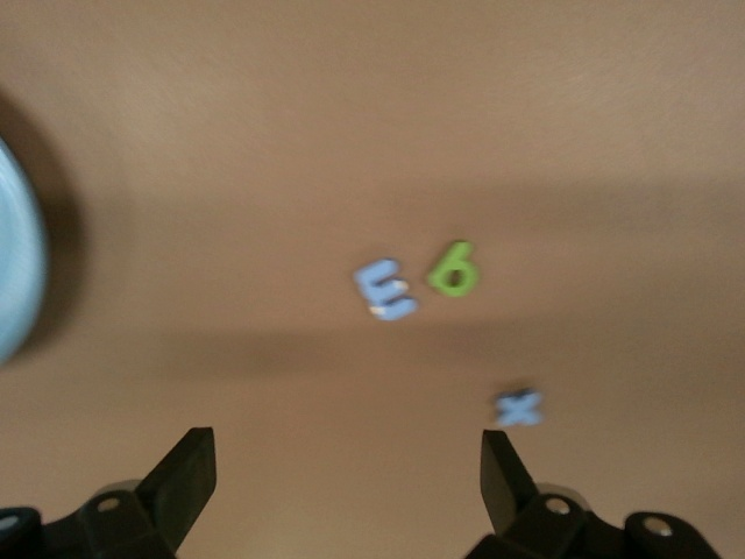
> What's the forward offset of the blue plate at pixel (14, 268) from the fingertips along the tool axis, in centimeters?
11.2 cm.
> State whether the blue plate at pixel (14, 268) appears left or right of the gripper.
Pretty sure it's left.
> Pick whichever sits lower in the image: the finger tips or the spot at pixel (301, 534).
In the image, the spot at pixel (301, 534) appears lower than the finger tips.
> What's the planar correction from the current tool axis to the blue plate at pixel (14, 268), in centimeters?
It's 20.9 cm to the left and 6.2 cm up in the gripper's frame.
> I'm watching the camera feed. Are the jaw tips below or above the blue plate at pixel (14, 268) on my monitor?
In the image, the jaw tips are below the blue plate at pixel (14, 268).
